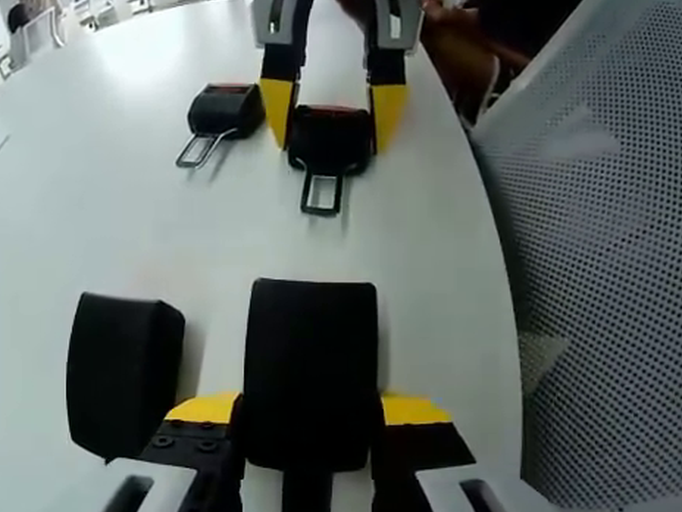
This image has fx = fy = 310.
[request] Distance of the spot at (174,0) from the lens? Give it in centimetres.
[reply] 227.1 cm
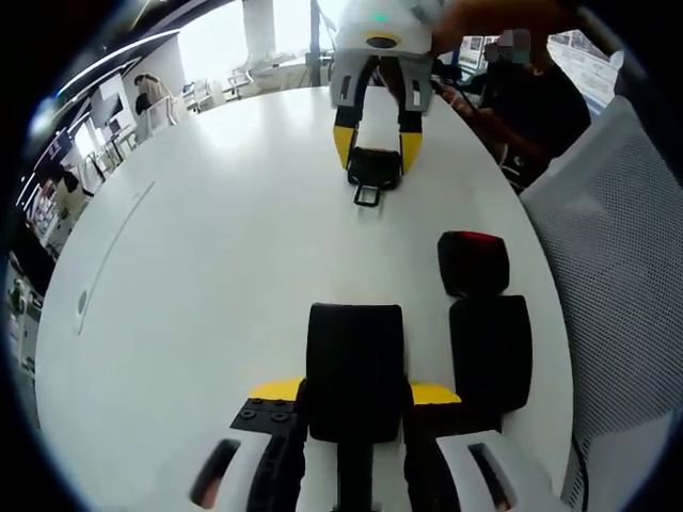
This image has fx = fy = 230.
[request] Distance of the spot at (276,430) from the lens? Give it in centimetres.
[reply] 6.0 cm
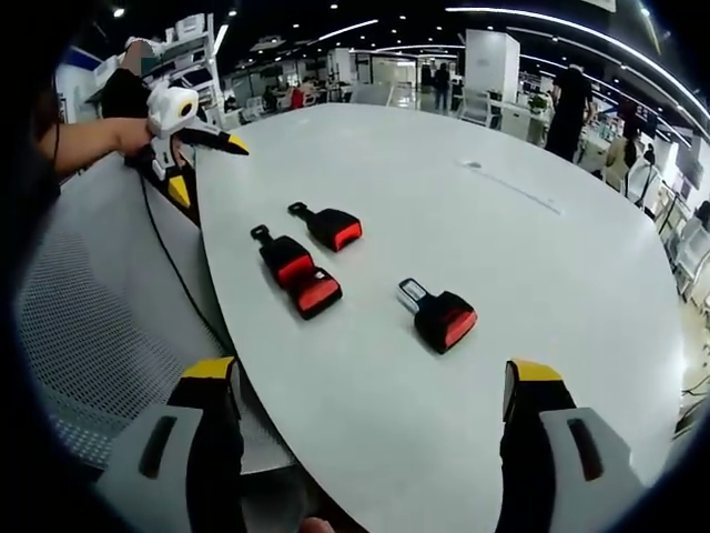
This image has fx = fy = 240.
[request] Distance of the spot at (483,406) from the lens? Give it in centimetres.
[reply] 16.9 cm
